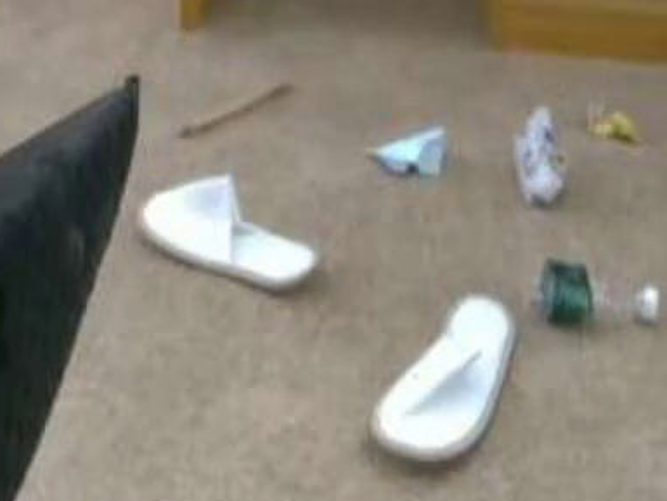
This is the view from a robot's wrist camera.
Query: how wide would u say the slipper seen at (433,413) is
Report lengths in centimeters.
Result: The slipper seen at (433,413) is roughly 9.2 centimetres across.
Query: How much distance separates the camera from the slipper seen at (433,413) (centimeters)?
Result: Along the camera's viewing axis, the slipper seen at (433,413) is 82.7 centimetres out.
